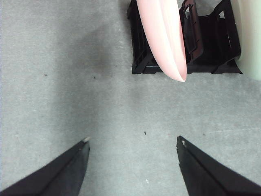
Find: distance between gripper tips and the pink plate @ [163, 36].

Approx. 11.8 centimeters.

